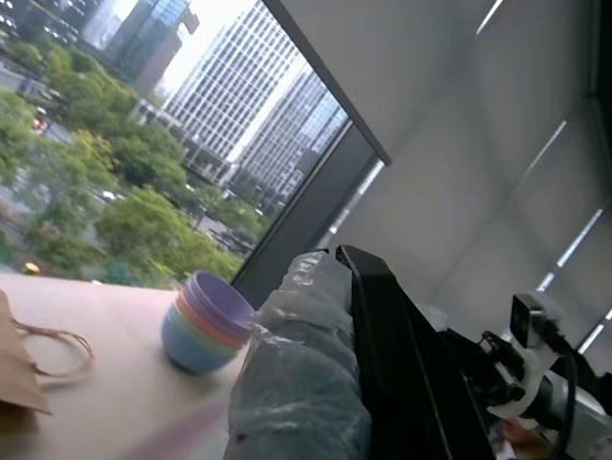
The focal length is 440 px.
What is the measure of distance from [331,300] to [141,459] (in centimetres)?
39.9

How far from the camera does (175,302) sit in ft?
1.93

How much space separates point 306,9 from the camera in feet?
3.10

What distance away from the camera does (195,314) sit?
561mm

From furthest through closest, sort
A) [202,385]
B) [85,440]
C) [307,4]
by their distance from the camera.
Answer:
[307,4], [202,385], [85,440]

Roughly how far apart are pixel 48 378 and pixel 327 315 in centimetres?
43.7

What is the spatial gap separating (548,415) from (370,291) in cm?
42.9

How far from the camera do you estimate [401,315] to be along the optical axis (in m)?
0.08

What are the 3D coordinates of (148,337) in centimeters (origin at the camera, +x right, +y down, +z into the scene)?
(-22.5, 15.4, 61.0)

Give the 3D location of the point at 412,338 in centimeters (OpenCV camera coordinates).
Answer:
(1.8, 1.8, 7.3)

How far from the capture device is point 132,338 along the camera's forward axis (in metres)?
0.58

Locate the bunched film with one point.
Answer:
[300, 393]

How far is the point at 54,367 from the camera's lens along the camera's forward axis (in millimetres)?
430

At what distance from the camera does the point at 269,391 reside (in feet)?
0.23

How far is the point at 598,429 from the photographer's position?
39.6 centimetres

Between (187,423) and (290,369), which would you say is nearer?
(290,369)

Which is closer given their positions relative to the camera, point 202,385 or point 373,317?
point 373,317

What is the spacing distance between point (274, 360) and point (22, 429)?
14.51 inches
